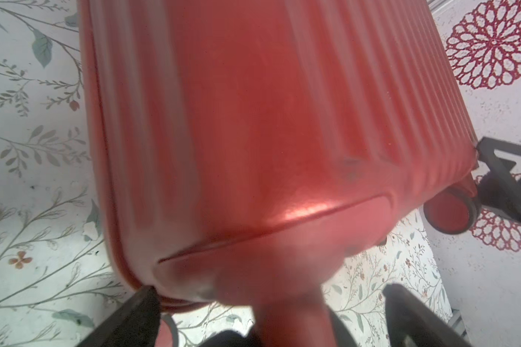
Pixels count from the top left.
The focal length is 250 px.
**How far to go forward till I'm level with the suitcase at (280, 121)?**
1.4 centimeters

